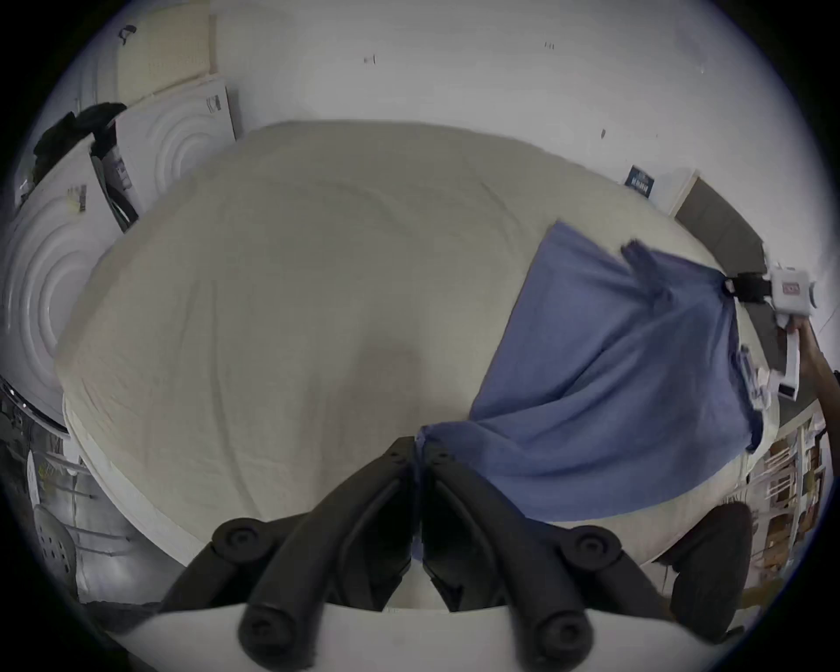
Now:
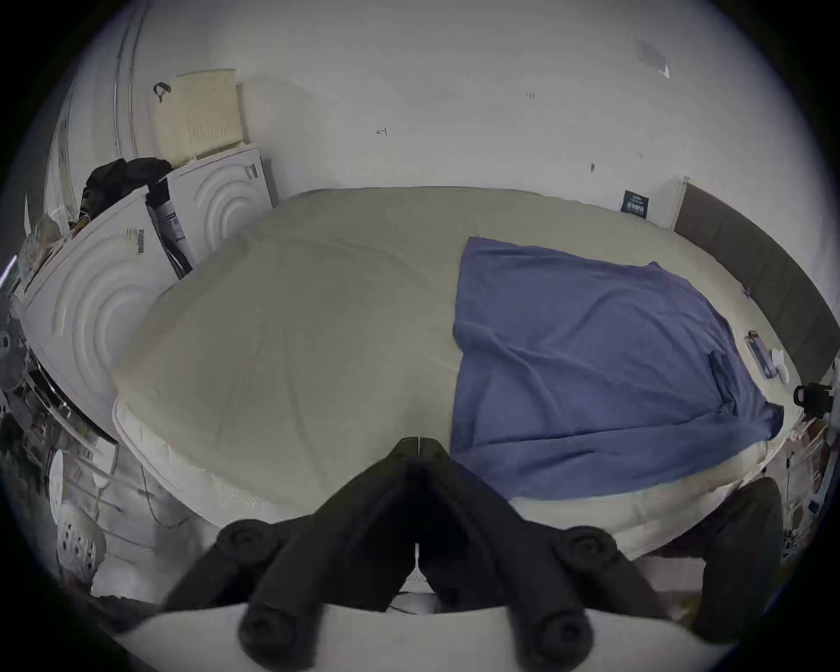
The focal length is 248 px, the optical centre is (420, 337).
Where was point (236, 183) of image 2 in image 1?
[194, 117]
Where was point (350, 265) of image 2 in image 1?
[310, 209]
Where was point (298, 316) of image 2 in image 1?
[234, 284]
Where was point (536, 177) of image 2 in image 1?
[540, 131]
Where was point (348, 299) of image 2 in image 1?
[302, 258]
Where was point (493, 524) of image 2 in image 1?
on the gripper
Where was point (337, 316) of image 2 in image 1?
[284, 285]
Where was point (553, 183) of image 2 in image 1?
[557, 141]
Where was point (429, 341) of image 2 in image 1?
[416, 333]
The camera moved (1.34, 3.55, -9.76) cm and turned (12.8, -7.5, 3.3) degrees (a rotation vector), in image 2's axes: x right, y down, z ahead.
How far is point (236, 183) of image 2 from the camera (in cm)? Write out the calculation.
Match in image 1: (194, 117)
Lens distortion: too large to triangulate
Depth ≈ 72.2 cm
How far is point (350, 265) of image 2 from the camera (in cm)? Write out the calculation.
Match in image 1: (310, 209)
Lens distortion: too large to triangulate
Depth ≈ 42.5 cm
